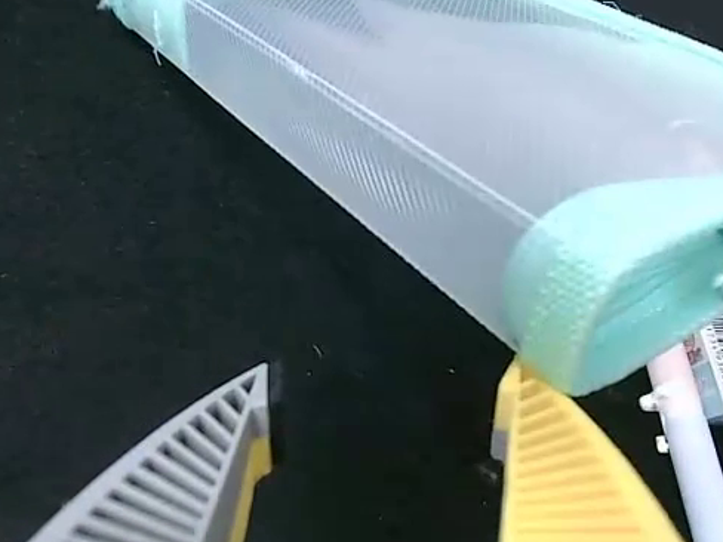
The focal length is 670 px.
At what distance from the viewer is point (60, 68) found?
0.23 m

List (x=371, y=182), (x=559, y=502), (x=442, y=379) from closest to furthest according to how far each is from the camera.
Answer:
(x=559, y=502) < (x=371, y=182) < (x=442, y=379)

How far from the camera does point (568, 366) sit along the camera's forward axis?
11.4cm

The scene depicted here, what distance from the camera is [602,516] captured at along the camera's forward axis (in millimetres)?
85

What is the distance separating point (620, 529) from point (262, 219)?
15.8 cm

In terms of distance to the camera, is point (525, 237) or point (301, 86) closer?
point (525, 237)

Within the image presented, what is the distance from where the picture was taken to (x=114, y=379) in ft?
0.60

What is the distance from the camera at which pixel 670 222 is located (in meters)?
0.11

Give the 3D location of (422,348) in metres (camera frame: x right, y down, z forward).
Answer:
(0.019, 0.024, 0.210)

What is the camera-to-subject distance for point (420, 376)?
0.672ft

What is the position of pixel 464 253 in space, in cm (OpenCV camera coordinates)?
(2.0, -0.3, 13.3)

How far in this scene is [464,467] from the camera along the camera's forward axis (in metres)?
0.20

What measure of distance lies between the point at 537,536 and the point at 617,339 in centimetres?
4.6

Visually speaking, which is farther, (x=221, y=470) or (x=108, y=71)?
(x=108, y=71)

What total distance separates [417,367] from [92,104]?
14.0 cm

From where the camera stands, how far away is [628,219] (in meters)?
0.11

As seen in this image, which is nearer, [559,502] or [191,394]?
[559,502]

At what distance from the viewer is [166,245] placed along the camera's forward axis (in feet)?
0.68

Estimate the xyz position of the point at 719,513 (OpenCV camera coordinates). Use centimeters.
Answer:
(10.1, 6.9, 19.8)

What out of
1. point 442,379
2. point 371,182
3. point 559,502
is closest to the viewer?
point 559,502

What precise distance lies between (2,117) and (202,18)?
0.254 ft

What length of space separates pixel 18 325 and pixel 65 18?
0.12 meters
